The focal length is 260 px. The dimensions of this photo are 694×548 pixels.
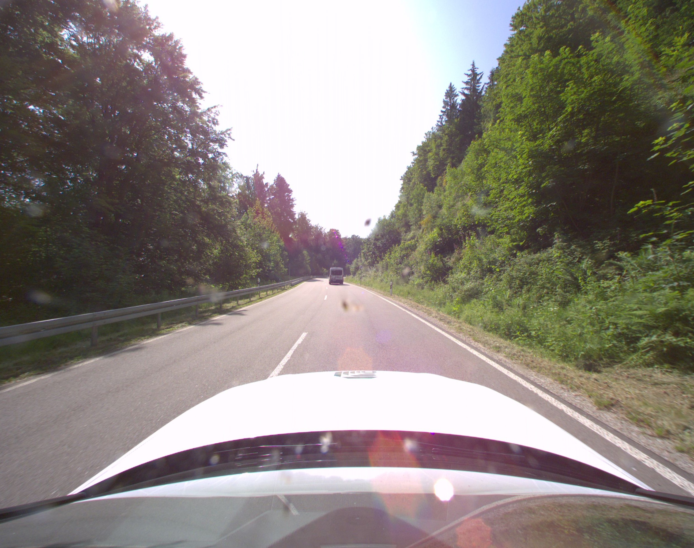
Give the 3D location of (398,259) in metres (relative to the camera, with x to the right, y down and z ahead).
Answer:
(5.15, -1.37, 28.89)

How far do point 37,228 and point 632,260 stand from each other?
61.1ft

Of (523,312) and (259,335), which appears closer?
(259,335)

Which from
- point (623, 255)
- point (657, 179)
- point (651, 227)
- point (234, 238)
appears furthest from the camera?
point (234, 238)

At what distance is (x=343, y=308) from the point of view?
11.7m

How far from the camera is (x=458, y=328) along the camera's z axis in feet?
23.2

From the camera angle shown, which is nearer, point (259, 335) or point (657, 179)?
point (259, 335)

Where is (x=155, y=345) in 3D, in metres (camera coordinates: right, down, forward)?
(-4.49, 1.65, 5.93)

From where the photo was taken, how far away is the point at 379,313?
1000 cm

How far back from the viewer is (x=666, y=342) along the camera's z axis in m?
4.43

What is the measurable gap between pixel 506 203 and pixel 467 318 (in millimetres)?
7453

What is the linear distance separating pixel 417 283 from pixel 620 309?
15.1 m

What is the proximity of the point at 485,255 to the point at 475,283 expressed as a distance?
209 cm

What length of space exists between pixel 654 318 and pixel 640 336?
0.70 meters

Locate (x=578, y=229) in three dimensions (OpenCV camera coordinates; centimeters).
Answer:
(862, -162, 989)

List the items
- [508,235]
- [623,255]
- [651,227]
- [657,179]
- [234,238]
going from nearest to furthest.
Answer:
[623,255] < [651,227] < [657,179] < [508,235] < [234,238]

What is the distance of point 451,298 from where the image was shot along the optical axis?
1290 centimetres

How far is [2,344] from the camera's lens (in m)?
4.25

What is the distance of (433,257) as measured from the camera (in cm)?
1887

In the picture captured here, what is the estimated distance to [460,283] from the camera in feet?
43.3

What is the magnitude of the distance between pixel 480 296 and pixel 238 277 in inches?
745

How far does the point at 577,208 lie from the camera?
456 inches

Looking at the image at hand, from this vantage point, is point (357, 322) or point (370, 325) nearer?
point (370, 325)
